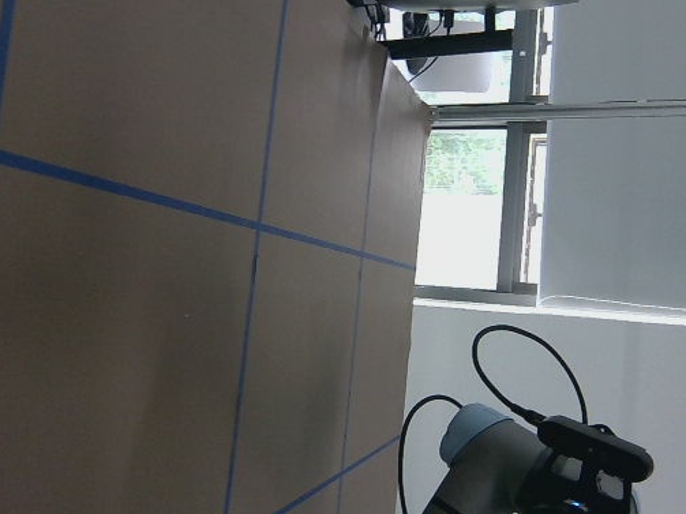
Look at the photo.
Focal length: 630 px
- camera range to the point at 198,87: 67.2 centimeters
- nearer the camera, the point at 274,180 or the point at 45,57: The point at 45,57
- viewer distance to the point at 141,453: 62.6 centimeters
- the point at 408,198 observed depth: 142.7 centimeters
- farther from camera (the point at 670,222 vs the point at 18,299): The point at 670,222
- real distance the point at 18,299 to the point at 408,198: 103.7 centimeters
